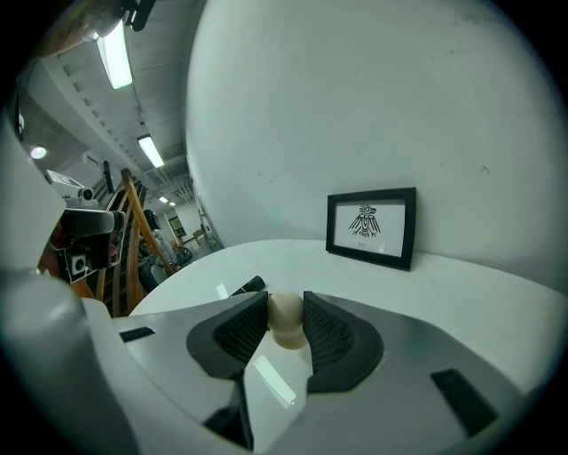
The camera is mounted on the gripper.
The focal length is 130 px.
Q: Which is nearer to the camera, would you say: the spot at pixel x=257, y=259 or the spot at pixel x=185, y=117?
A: the spot at pixel x=257, y=259
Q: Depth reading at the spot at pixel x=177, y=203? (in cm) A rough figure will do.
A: 390 centimeters
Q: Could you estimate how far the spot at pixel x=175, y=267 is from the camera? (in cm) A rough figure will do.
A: 256 centimeters
